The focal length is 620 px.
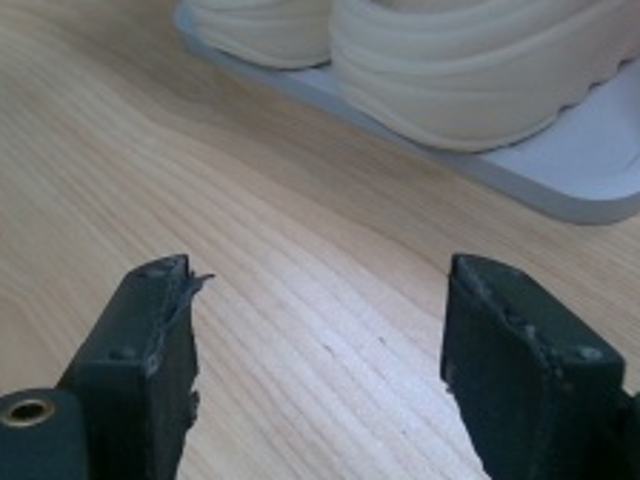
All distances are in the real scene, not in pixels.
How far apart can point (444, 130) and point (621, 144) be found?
0.060 m

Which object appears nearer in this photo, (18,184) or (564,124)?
(564,124)

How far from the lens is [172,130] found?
0.930 ft

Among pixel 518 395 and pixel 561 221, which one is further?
pixel 561 221

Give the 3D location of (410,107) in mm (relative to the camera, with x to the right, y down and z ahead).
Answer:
(29, -44, 210)

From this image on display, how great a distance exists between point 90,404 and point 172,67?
27.0 centimetres

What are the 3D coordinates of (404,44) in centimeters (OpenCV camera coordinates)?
(2.6, -6.0, 19.8)

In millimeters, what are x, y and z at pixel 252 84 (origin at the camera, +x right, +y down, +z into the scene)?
(-32, -72, 292)

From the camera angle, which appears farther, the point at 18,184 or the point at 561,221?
the point at 18,184

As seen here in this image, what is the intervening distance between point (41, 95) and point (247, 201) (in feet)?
0.496

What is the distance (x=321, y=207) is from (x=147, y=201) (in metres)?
0.076

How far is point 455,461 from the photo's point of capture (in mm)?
174

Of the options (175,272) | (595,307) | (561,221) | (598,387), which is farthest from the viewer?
(561,221)

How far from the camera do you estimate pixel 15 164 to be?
0.291m

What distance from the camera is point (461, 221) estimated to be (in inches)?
8.82

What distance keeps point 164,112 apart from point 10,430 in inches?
9.72

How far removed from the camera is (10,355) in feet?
0.731

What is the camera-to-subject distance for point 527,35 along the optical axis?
19.5 centimetres

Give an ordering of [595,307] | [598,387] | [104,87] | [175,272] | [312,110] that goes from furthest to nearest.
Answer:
1. [104,87]
2. [312,110]
3. [595,307]
4. [175,272]
5. [598,387]

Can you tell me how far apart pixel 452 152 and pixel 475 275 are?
14.2 cm

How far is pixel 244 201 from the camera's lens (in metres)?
0.248

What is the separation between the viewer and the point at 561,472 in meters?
0.075

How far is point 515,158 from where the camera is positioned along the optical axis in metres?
0.221
